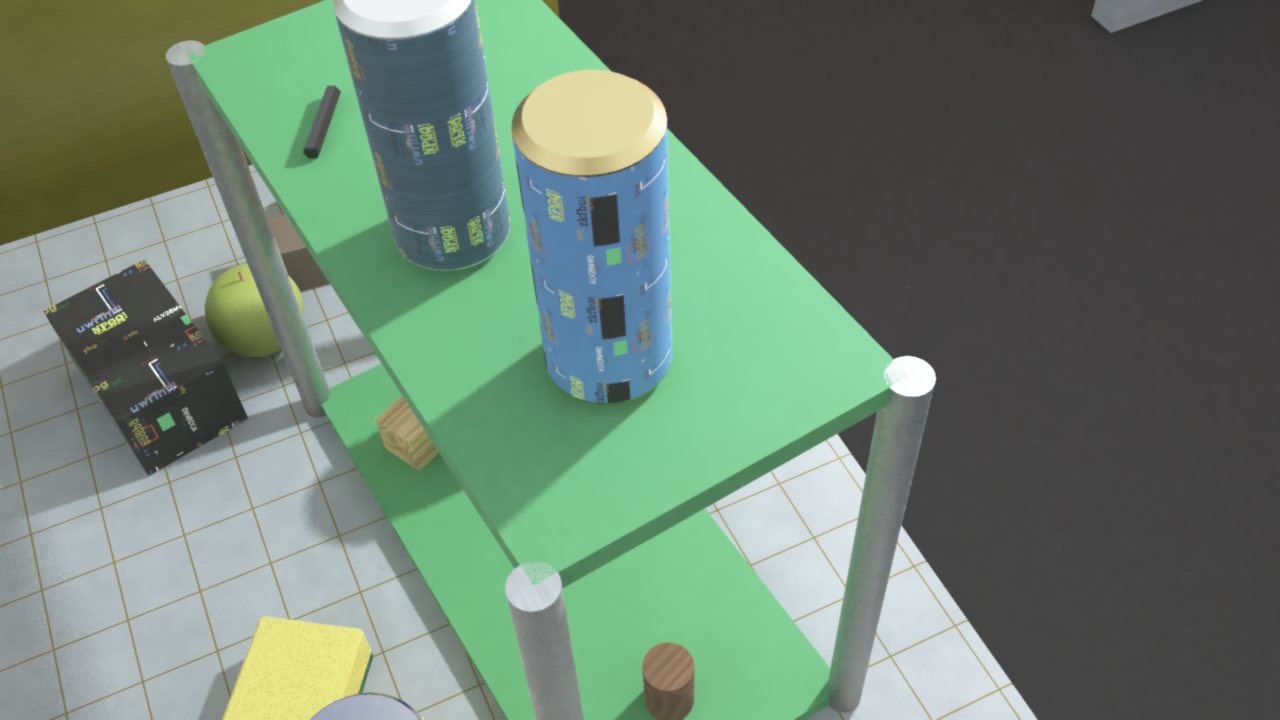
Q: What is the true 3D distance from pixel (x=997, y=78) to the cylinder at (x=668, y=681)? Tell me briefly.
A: A straight line from pixel (x=997, y=78) to the cylinder at (x=668, y=681) would be 1.860 meters long.
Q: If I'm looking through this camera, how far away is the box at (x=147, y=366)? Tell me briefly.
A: The box at (x=147, y=366) sits 0.870 meters from the camera.
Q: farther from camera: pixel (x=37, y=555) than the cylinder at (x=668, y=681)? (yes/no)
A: Yes
